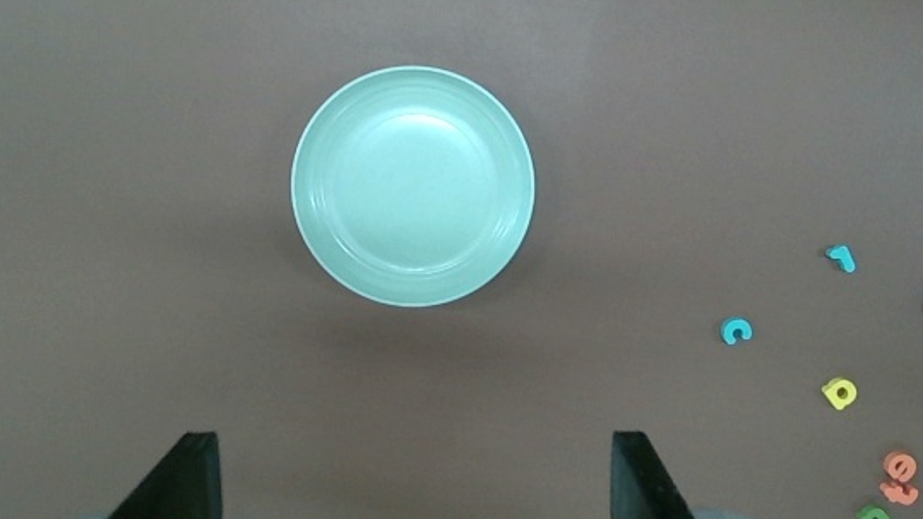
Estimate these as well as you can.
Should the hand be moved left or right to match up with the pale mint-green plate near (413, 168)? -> left
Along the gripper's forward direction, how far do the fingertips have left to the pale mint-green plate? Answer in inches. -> 15.7
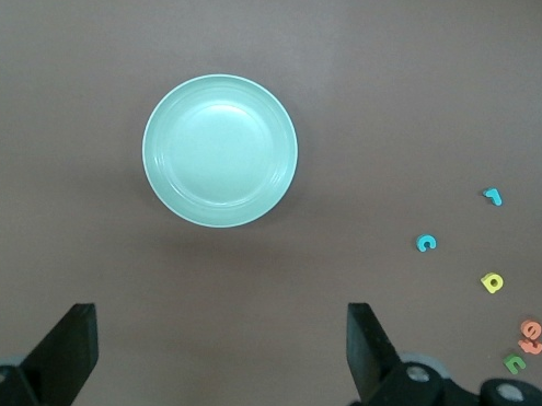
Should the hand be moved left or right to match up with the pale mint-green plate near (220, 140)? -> left
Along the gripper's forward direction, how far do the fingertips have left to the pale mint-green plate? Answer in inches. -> 15.8
